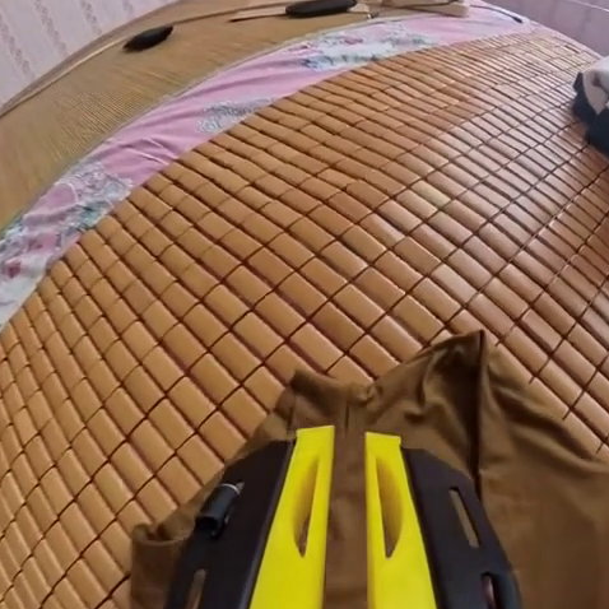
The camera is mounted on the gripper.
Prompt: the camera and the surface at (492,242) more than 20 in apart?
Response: no

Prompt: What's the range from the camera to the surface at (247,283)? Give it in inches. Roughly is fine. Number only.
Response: 12

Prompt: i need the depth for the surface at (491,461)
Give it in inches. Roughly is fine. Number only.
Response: 8

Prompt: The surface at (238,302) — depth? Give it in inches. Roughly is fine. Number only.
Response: 12

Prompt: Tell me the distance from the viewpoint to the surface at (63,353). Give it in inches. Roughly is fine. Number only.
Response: 12

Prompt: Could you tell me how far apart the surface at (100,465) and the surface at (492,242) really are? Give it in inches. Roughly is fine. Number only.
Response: 15

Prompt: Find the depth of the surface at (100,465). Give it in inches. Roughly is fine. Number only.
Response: 10

